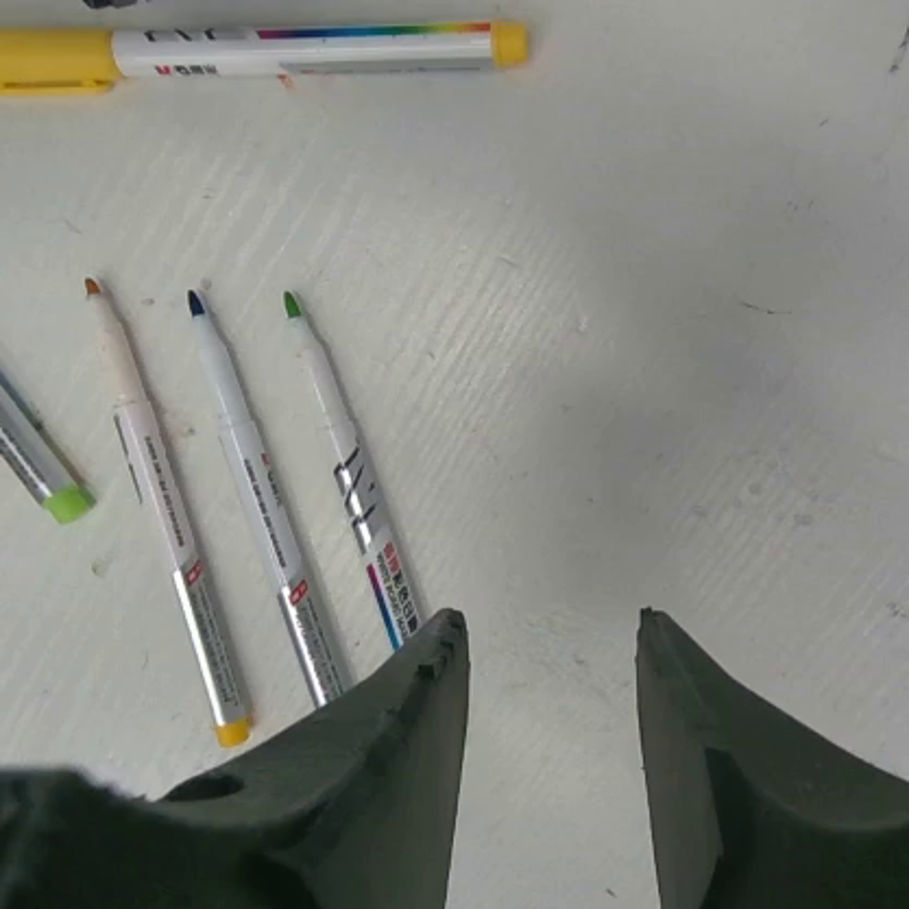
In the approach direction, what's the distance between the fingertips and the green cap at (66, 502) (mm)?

70

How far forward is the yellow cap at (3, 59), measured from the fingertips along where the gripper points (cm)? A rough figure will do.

14

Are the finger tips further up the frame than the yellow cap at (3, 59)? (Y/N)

N

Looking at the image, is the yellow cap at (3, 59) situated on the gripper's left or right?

left

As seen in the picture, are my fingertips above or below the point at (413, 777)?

above

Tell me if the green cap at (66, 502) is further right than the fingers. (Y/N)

N

